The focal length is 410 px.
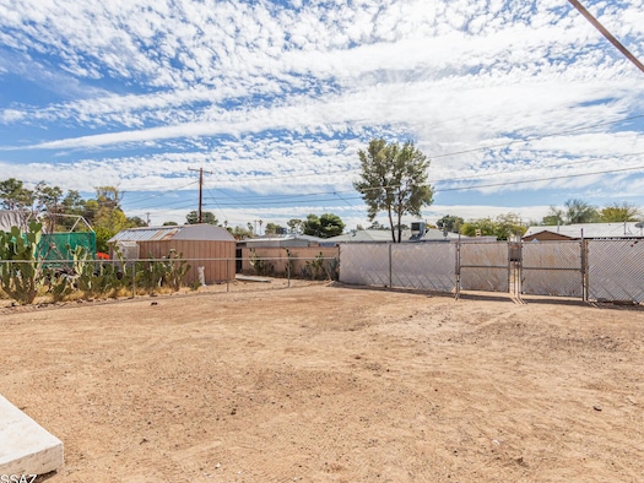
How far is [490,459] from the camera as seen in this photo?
3.56 m

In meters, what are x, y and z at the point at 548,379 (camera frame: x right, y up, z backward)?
(3.17, -1.93, -5.74)

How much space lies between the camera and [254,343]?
776 centimetres

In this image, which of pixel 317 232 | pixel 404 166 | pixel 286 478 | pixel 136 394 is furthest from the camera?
pixel 317 232

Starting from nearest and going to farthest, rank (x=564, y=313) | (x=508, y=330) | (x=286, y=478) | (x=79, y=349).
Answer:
(x=286, y=478) → (x=79, y=349) → (x=508, y=330) → (x=564, y=313)

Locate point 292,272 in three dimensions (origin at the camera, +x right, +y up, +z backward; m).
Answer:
(-1.75, -1.88, -24.60)

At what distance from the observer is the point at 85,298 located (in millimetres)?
13777

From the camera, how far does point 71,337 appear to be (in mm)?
8349

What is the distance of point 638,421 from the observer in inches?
171

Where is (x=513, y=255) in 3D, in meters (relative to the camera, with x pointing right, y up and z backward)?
(7.94, -0.59, -17.04)

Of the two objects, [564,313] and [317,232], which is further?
[317,232]

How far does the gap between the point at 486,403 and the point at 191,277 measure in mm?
16629

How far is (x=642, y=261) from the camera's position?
1219 cm

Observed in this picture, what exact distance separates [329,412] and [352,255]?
15.6m

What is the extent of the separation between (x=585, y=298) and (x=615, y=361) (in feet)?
24.1

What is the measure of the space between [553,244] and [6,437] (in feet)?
49.2

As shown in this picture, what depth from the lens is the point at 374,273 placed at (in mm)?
18970

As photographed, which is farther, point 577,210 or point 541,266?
point 577,210

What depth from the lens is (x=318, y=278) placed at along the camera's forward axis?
2264cm

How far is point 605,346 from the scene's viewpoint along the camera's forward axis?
753cm

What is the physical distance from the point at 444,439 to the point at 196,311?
9130 millimetres

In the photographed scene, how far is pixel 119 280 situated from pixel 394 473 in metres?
14.3

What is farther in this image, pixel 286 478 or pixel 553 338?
pixel 553 338
